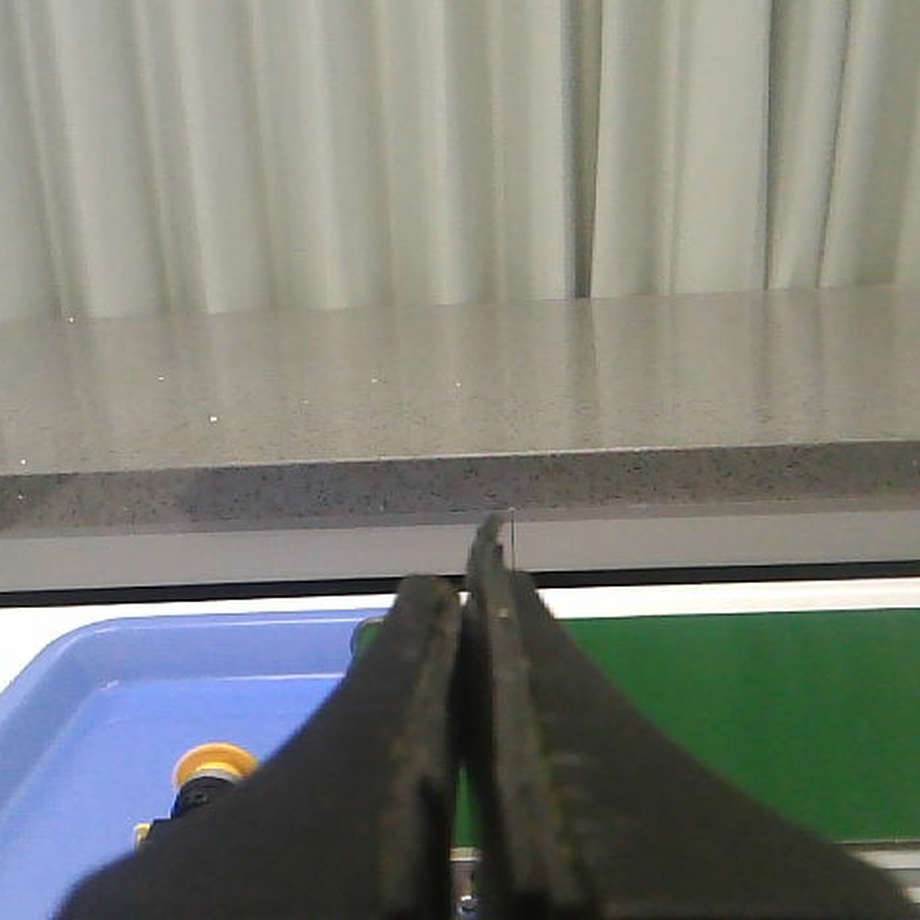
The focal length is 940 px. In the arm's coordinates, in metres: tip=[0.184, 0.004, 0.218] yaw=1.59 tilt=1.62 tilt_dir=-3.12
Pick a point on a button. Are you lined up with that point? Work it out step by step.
Button: at (209, 761)
Where the gripper would land, going straight down: below the picture
Gap right in the picture ~ -0.108 m
Gap up in the picture ~ 0.247 m
Picture right, in the arm's axes = (cos(yaw), sin(yaw)) = (cos(1.59), sin(1.59)) = (-0.019, 1.000)
Picture up, in the arm's axes = (-sin(yaw), cos(yaw)) = (-1.000, -0.019)
Move = gap right * picture right + gap up * picture up = -0.108 * (-0.019, 1.000) + 0.247 * (-1.000, -0.019) = (-0.245, -0.113) m
Goal = tip + move = (0.184, 0.004) + (-0.245, -0.113) = (-0.061, -0.109) m
Distance to move = sqrt((-0.245)**2 + (-0.113)**2) = 0.270 m
Lined up (within 0.02 m)? 0.270 >= 0.02, so no
